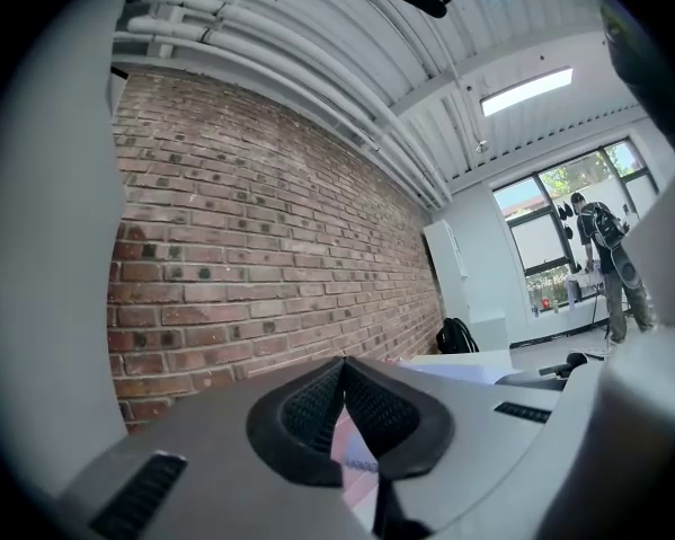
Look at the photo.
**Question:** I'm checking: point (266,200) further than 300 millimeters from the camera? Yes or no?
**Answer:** Yes

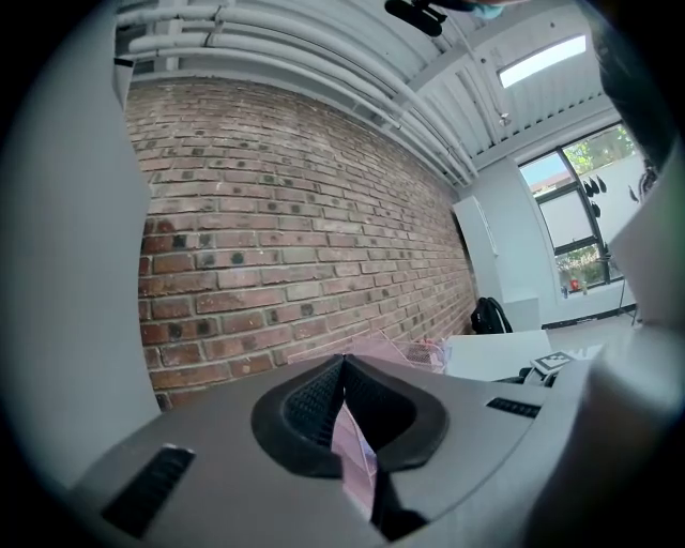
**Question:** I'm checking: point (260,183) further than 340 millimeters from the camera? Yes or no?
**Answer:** Yes

